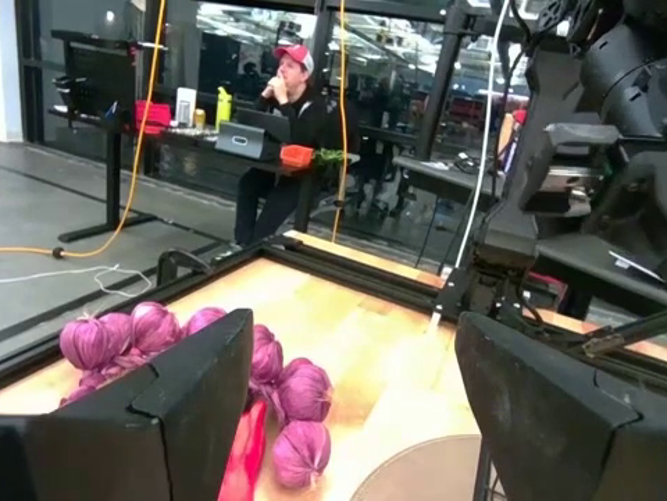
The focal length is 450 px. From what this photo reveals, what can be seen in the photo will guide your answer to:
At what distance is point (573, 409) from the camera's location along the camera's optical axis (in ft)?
0.22

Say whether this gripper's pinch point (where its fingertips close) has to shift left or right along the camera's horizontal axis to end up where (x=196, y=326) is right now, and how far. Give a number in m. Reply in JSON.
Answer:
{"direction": "left", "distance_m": 0.144}

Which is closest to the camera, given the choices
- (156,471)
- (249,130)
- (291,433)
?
(156,471)

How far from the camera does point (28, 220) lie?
2.80m

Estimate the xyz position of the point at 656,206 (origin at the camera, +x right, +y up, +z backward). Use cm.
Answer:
(17.0, 2.3, -24.1)

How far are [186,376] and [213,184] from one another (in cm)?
393.9

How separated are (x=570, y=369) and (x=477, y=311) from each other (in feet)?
1.98

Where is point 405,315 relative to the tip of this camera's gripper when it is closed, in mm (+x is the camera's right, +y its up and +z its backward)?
(110, -86, -628)

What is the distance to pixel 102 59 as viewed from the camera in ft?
7.34

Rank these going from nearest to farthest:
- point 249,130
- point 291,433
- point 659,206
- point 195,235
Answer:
point 659,206, point 291,433, point 249,130, point 195,235

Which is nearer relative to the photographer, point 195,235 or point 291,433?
point 291,433

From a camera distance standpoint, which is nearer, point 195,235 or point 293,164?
point 293,164

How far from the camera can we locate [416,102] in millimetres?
3145

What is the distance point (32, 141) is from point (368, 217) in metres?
3.45

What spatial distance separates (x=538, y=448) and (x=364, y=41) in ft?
11.22

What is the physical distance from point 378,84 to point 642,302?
2718mm

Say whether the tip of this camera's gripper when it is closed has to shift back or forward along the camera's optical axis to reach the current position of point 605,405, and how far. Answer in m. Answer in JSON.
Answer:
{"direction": "back", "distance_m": 0.047}

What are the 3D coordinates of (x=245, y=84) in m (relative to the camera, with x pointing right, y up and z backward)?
(-0.709, 1.326, -3.561)

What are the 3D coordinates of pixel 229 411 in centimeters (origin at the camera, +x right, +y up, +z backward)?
(-2.0, -3.1, -8.6)

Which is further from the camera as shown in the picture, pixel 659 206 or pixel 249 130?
pixel 249 130

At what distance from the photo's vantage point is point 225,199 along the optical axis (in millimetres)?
3864

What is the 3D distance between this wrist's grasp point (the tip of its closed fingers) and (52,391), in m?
0.42

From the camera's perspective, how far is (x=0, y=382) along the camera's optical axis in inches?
15.82

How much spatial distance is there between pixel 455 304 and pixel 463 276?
0.163 feet

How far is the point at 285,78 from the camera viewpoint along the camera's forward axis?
7.613ft

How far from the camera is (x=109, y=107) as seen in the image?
2.30m

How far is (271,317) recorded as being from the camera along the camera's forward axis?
653mm
